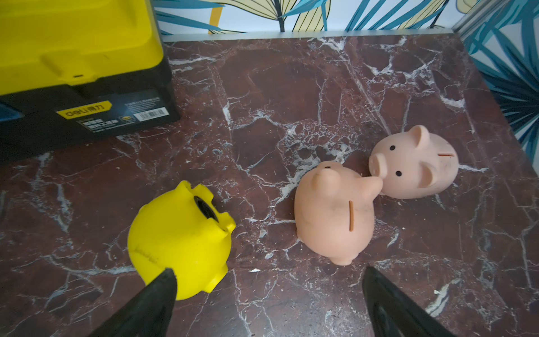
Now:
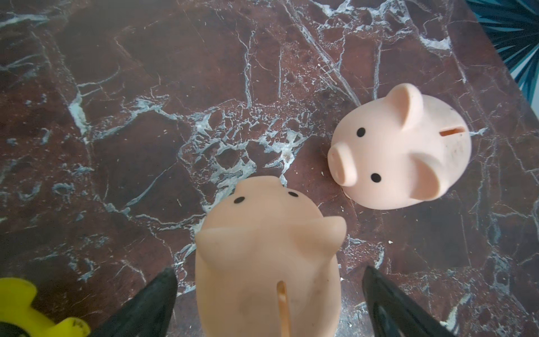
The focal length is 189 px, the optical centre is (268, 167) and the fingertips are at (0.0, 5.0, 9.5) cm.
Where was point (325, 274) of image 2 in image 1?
[368, 206]
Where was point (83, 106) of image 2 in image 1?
[229, 109]
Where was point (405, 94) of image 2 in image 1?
[419, 130]
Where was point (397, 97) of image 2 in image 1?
[414, 131]
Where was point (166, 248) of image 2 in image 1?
[266, 196]
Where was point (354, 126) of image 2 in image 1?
[388, 144]
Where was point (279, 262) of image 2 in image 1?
[350, 193]
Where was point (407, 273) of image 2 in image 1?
[413, 252]
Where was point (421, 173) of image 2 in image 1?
[424, 172]
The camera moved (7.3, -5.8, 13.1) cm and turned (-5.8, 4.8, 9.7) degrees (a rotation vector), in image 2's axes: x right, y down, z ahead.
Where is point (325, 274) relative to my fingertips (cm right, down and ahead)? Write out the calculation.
Same point in image 1: (368, 206)
Lens distortion: small
With the camera's turn undone = (368, 206) rotated by (5.8, -4.8, -9.7) degrees = (351, 170)
Parallax in y = 170 - 274 = -104 px
Pixels from centre = 170 - 167 = 3 px
Depth = (focal length × move down - pixels from centre × move ahead) / parallax = (189 × (-5.8) - 3 × 13.1) / (-104) = (-1096.2 - 39.3) / (-104) = -1135.5 / (-104) = 10.9 cm
Right of the camera ≈ 3.3 cm
Down from the camera ≈ 5.7 cm
From the fingertips = (right, down, depth) - fingertips = (3.3, 5.7, 10.9) - (0.0, 5.0, 9.5) = (3.3, 0.7, 1.4) cm
Would the fingertips close on that exact spot? maybe
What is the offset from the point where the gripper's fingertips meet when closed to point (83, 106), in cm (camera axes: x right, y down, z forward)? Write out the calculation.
Same point in image 1: (229, 109)
Lens distortion: small
With the camera's turn undone = (229, 109) rotated by (5.8, -4.8, -9.7) degrees = (199, 95)
Parallax in x = 199 - 83 = 116 px
Pixels from centre = 199 - 268 = -69 px
Depth = (focal length × move right - pixels from centre × move ahead) / parallax = (189 × 7.3 - (-69) × 13.1) / 116 = (1379.7 - (-903.9)) / 116 = 2283.6 / 116 = 19.7 cm
Right of the camera ≈ -19.4 cm
Down from the camera ≈ -6.1 cm
From the fingertips = (right, down, depth) - fingertips = (-19.4, -6.1, 19.7) - (0.0, 5.0, 9.5) = (-19.4, -11.1, 10.2) cm
Would the fingertips close on that exact spot? no
